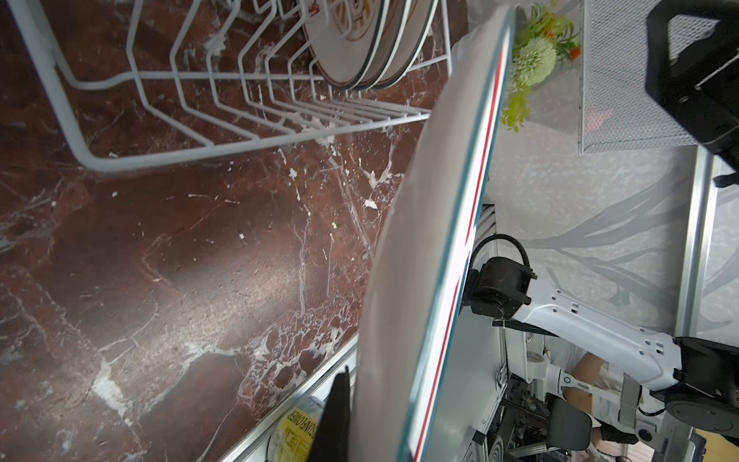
Let me know the depth of pixel (241, 37). Report lengths in metres.

0.26 meters

What depth would a depth sensor at the camera report for pixel (75, 250)? Report lengths in metres.

0.19 meters

Find the depth of pixel (21, 437). Report lengths in metres.

0.17 meters

Let me know the depth of pixel (237, 453). Report lengths in metres.

0.28 meters

Tell me how far into the scene pixel (550, 99) sits, measured from the camera. Report lengths in metres.

0.63 meters

Let me know the depth of pixel (302, 296). Report lengths in metres.

0.33 meters

